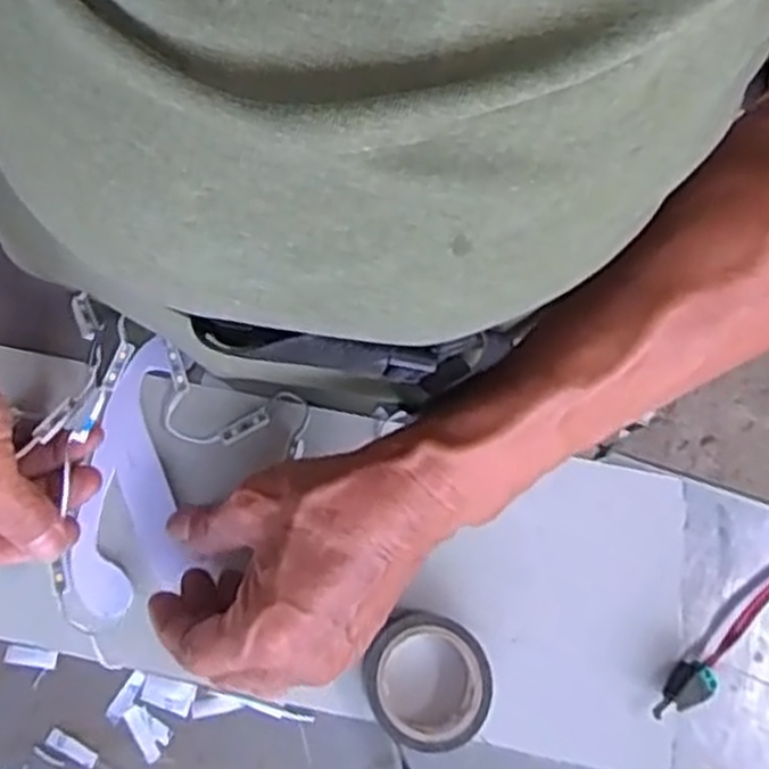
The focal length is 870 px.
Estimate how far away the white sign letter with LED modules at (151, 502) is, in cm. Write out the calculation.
Edges: (172, 347), (74, 630)
Physical span ≈ 14.5 cm
Span in pixels = √((172 − 74)² + (630 − 347)²) = 299 px
Distance from the camera = focal length × physical span / span in pixels = 870 × 14.5 / 299 = 42.2 cm
